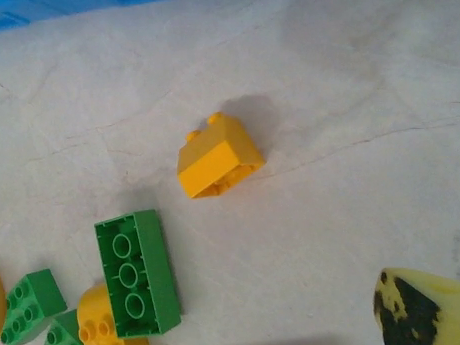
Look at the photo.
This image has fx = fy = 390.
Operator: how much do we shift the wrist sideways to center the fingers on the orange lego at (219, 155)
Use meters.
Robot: right: 0.015
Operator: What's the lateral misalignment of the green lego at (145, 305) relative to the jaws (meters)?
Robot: left: 0.021
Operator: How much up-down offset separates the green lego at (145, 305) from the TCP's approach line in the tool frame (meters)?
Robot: down: 0.096
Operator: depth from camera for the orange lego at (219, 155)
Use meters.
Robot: 0.175
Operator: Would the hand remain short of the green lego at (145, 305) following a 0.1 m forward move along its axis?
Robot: no
